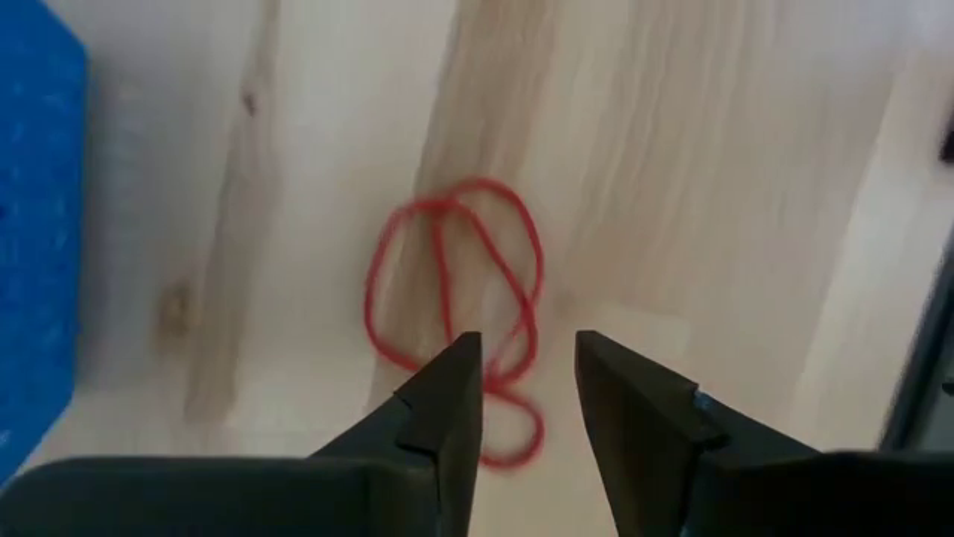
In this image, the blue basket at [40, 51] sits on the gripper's left.
